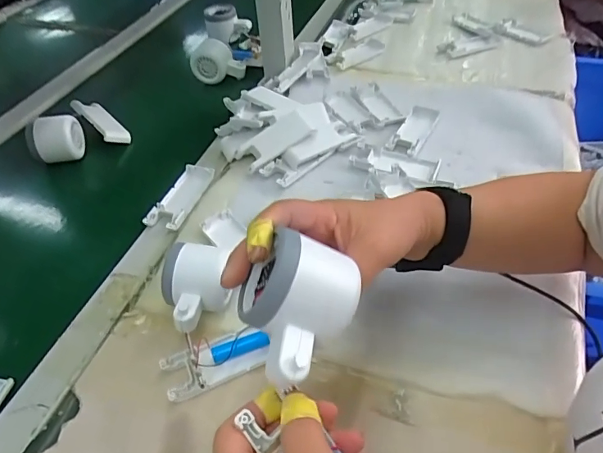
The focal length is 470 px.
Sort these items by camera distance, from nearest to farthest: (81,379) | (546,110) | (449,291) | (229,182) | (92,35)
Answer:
(81,379) → (449,291) → (229,182) → (546,110) → (92,35)

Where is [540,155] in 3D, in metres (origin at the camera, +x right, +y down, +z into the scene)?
(0.293, -0.087, 0.571)

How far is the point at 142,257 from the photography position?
0.488 metres

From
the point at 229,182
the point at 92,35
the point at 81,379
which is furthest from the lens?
the point at 92,35

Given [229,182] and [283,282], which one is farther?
[229,182]

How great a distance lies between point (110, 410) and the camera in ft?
1.244

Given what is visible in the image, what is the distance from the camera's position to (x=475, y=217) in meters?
0.376

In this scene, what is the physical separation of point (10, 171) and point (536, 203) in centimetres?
59.3

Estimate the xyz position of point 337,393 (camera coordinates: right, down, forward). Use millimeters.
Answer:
(29, 136, 381)

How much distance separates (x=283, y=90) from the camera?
0.668m

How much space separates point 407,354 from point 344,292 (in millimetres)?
172

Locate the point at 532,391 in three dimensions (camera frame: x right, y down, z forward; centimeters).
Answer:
(18.7, 13.3, 37.7)

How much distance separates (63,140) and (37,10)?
1.716 feet

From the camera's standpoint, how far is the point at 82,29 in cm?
88.0

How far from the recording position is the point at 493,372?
1.286 ft

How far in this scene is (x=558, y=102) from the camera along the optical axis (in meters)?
0.645

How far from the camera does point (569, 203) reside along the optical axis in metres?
0.375

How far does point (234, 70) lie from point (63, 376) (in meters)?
0.495

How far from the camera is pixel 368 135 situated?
0.600 m

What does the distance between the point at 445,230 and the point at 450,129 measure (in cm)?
30.0

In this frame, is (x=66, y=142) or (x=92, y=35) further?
(x=92, y=35)

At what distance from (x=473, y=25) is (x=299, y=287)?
2.325ft

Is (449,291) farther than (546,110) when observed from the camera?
No
